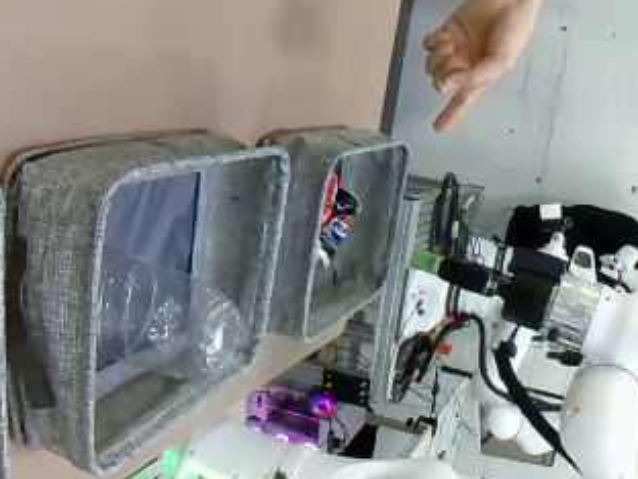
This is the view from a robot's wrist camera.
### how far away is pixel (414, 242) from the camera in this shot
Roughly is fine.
1988 mm

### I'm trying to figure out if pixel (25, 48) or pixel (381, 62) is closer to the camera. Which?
pixel (25, 48)

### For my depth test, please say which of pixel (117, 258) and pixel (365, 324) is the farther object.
pixel (365, 324)

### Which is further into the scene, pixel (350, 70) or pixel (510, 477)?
pixel (510, 477)

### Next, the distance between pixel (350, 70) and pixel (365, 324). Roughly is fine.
1330 mm

